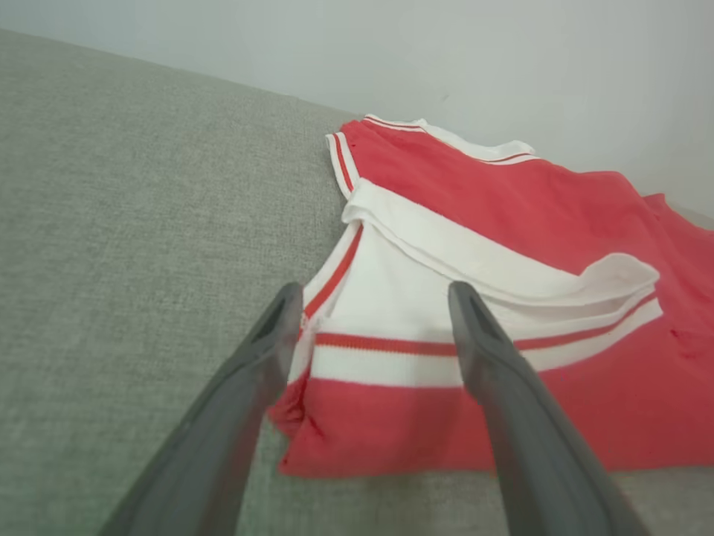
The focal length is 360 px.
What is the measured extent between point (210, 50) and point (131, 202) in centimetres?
34.7

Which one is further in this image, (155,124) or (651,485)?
(155,124)

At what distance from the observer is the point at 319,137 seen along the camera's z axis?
0.243m

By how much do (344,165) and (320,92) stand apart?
29.5 cm

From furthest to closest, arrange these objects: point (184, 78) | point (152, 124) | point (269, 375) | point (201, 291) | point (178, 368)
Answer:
point (184, 78)
point (152, 124)
point (201, 291)
point (178, 368)
point (269, 375)

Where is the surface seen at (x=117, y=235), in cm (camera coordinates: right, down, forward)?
(-8.8, -1.2, 13.5)

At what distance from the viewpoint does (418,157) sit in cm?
24.8

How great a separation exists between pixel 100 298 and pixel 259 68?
0.395 meters

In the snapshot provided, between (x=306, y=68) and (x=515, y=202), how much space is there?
0.325 m

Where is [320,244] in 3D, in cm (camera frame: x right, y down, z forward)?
(-1.6, -1.0, 16.2)

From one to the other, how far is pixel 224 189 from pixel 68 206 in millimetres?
59

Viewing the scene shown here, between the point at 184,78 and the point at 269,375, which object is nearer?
the point at 269,375

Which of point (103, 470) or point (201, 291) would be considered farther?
point (201, 291)

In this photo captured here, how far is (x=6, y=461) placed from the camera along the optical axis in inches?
3.26

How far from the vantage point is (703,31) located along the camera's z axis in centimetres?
44.0

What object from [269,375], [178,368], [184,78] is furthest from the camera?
[184,78]

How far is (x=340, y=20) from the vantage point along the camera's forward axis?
405mm

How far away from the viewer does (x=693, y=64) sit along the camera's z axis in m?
0.467

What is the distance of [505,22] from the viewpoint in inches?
16.56

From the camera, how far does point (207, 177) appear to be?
174 millimetres

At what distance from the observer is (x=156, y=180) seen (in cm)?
16.2

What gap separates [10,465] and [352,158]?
19.5 centimetres

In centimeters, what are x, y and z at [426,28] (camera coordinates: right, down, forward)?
(8.1, -27.5, 41.8)
